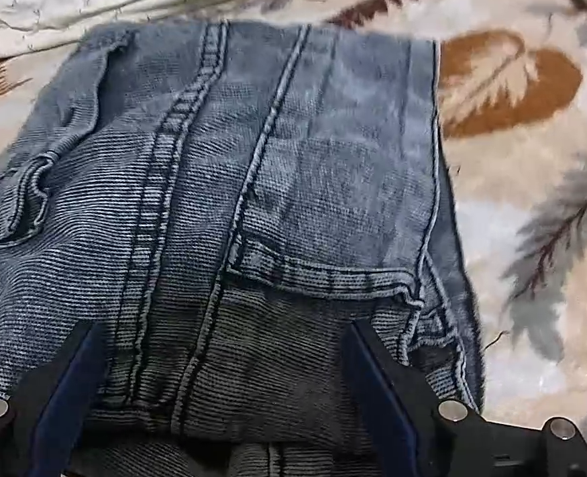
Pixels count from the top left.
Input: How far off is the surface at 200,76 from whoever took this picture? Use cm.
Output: Approx. 15.8 cm.
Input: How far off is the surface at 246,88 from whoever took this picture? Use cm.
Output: Approx. 15.1 cm.
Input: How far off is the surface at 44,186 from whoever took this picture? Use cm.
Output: Approx. 12.4 cm.
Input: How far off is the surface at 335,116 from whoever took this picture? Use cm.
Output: Approx. 15.0 cm.
